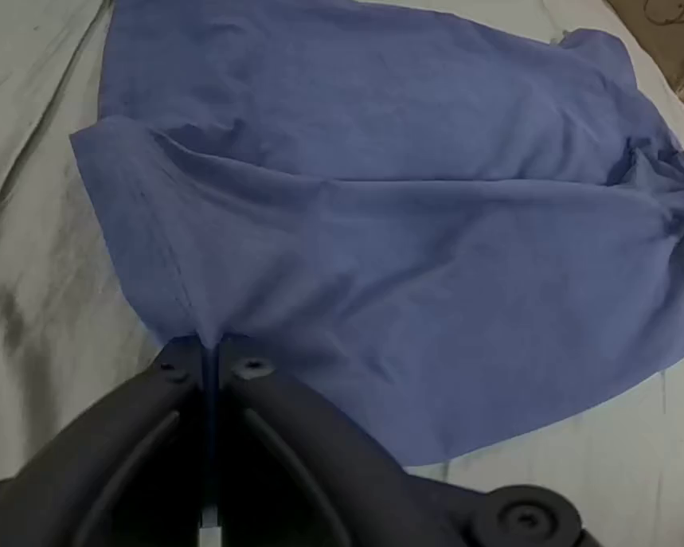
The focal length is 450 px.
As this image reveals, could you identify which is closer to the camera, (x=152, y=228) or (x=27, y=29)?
(x=152, y=228)

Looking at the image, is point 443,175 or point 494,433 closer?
point 494,433

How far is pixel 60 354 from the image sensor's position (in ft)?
0.527

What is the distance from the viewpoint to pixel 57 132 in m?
0.191

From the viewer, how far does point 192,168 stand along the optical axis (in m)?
0.197

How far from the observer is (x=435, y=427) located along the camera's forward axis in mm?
229

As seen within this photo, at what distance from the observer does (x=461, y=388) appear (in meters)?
0.245

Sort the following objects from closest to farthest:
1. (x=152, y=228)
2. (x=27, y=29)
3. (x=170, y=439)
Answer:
(x=170, y=439) → (x=152, y=228) → (x=27, y=29)

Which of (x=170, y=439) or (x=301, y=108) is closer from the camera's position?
(x=170, y=439)

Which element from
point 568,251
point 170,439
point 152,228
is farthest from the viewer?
point 568,251

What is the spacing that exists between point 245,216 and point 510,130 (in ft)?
0.779

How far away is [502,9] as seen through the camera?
0.463m

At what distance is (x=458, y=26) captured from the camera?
37.2 centimetres

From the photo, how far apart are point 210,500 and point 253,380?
0.041 m

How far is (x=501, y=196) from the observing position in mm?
297

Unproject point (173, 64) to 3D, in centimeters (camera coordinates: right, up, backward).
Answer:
(-9.7, 12.2, -23.3)

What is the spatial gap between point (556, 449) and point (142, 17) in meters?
0.381

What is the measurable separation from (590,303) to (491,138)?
14.0cm

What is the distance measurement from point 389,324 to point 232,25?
8.37 inches

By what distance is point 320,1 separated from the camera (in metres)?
0.308

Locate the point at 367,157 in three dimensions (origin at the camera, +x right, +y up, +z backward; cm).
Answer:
(1.6, 6.8, -26.5)

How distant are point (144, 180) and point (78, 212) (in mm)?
41

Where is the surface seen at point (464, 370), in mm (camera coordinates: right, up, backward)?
(69, -55, -250)
